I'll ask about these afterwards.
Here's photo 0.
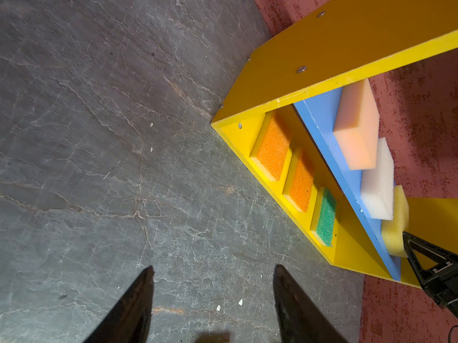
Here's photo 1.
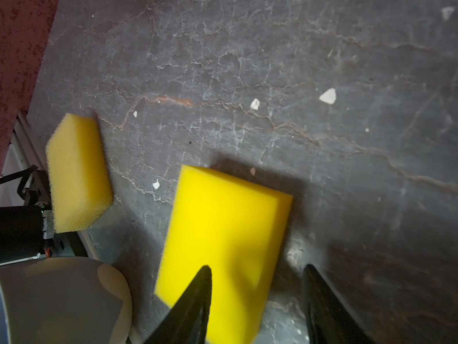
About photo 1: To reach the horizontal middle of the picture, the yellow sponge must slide right.
